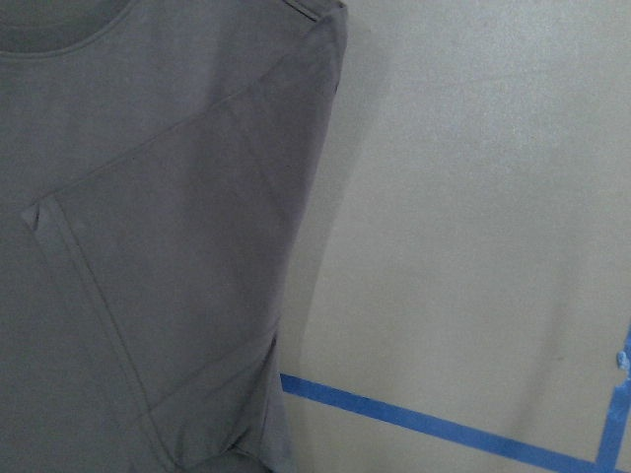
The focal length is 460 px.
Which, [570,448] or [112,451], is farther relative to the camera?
[112,451]

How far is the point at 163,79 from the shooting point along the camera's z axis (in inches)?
10.54

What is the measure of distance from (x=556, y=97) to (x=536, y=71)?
1.7cm

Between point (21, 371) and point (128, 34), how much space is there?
20.9 cm

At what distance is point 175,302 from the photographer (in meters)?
0.26

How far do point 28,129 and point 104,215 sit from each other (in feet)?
0.24

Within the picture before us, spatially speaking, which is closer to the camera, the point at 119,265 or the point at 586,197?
the point at 586,197

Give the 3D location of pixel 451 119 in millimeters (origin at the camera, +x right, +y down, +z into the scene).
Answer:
(74, -63, 250)

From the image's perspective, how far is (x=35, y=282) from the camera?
0.881 ft

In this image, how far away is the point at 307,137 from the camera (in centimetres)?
25.7

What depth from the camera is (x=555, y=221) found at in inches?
9.49

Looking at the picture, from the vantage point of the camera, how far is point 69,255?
26.6 centimetres

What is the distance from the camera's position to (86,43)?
0.27 m

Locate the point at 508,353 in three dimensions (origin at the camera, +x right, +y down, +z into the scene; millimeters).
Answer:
(101, 62, 240)

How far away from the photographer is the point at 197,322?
0.26m

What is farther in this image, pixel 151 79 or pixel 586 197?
pixel 151 79

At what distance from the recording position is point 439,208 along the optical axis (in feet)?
0.81

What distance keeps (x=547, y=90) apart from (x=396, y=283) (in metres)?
0.13

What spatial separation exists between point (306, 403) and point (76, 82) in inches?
9.12

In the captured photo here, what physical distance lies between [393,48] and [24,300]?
0.26m

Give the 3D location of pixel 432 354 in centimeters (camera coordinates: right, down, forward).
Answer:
(6.2, 6.4, 24.4)
